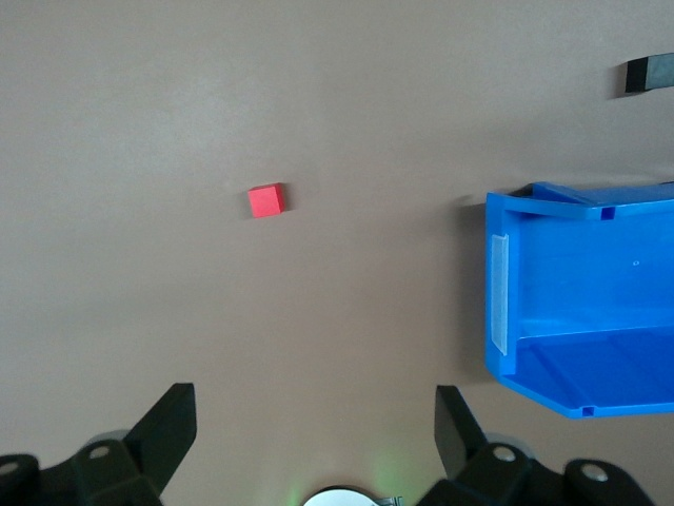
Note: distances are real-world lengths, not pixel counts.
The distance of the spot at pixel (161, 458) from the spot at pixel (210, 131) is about 46.5 cm.
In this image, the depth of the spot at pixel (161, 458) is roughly 12.4 cm.
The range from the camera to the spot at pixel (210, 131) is 51.8 cm.
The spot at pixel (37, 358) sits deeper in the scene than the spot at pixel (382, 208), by 9.5 cm.
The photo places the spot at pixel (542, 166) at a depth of 51.2 cm.
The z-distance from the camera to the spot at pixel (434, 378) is 61.2 cm.
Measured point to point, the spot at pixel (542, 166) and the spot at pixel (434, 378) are 33.4 cm apart.
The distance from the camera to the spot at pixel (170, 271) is 57.8 cm.
